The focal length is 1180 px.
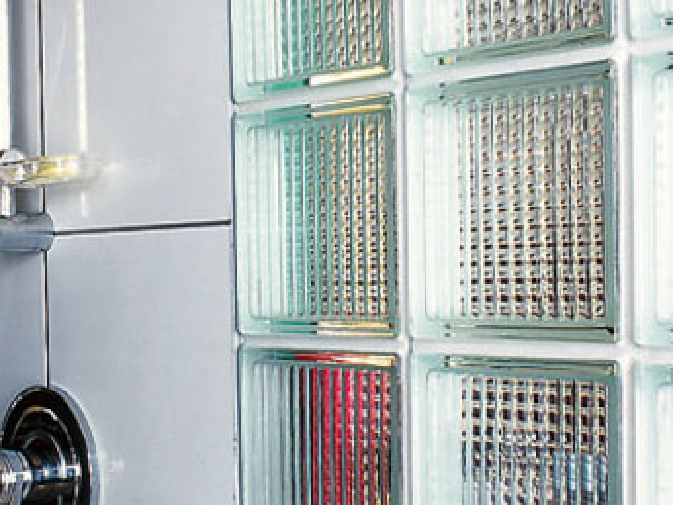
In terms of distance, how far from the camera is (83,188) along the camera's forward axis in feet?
4.00

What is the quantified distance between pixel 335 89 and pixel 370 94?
4cm

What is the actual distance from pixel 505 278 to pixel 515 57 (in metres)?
0.16

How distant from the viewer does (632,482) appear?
2.71 ft

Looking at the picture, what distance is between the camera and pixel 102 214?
3.93 feet

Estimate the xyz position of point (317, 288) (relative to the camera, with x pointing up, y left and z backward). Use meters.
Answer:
(-0.03, 0.02, -1.02)

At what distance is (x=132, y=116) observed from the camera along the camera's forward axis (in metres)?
1.17

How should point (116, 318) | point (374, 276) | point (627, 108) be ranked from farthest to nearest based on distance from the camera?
point (116, 318)
point (374, 276)
point (627, 108)

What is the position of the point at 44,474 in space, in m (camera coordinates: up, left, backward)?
(-0.24, 0.31, -1.23)

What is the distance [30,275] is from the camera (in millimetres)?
1284

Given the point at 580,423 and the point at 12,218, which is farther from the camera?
the point at 12,218

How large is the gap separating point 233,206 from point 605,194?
359 mm

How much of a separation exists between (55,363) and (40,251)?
4.9 inches

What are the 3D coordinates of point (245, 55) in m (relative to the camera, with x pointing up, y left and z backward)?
(0.18, 0.08, -1.07)

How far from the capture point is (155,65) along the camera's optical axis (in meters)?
1.15

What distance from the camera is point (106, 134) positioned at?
1.20m

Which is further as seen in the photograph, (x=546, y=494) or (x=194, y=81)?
(x=194, y=81)

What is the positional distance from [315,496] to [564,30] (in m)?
0.44

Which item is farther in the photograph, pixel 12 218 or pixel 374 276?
pixel 12 218

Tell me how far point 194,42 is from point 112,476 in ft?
1.48

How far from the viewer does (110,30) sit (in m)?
1.19

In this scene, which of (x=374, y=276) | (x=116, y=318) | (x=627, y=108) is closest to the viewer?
(x=627, y=108)

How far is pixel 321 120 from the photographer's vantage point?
103 centimetres
